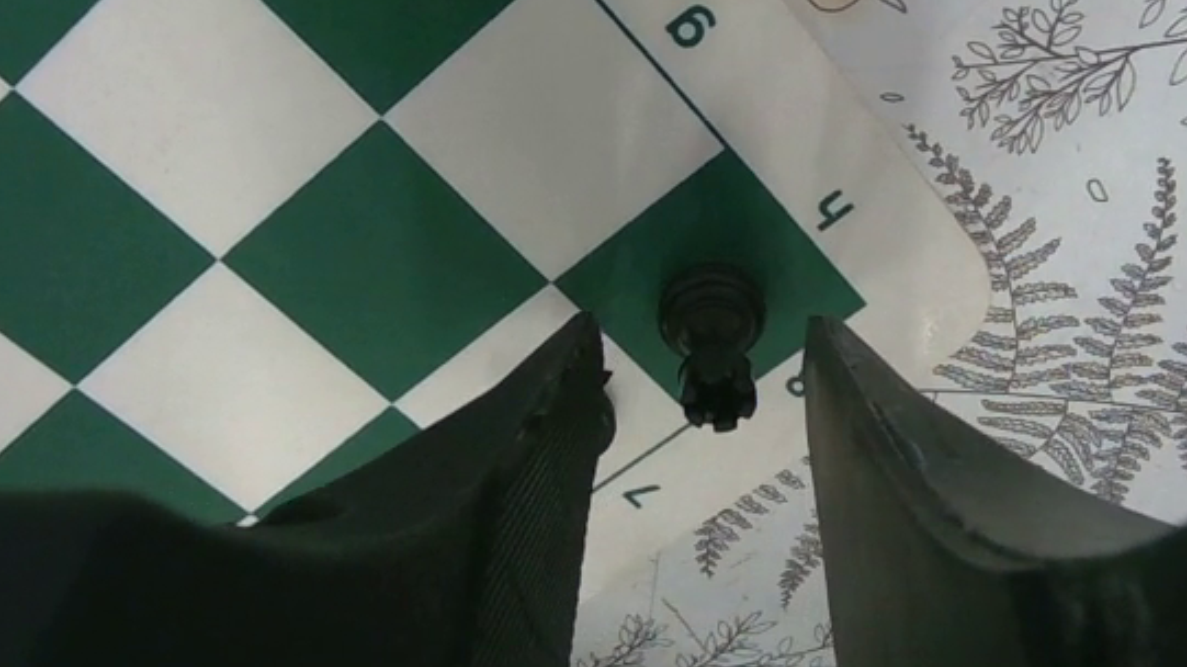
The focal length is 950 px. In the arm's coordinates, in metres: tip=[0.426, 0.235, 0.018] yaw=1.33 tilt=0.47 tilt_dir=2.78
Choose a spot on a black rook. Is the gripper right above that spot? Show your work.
Black rook: pixel (711, 310)
Spot straight below the gripper: (706, 334)
Gap right in the picture ~ 0.000 m
Gap up in the picture ~ 0.002 m
Picture right, in the arm's axes = (cos(yaw), sin(yaw)) = (cos(1.33), sin(1.33)) = (0.238, 0.971)
Picture up, in the arm's axes = (-sin(yaw), cos(yaw)) = (-0.971, 0.238)
Move = gap right * picture right + gap up * picture up = 0.000 * (0.238, 0.971) + 0.002 * (-0.971, 0.238) = (-0.002, 0.000) m
Target = tip + move = (0.426, 0.235) + (-0.002, 0.000) = (0.424, 0.235) m
Distance to move = sqrt((-0.002)**2 + 0.000**2) = 0.002 m
Lined up (within 0.02 m)? 0.002 < 0.02, so yes
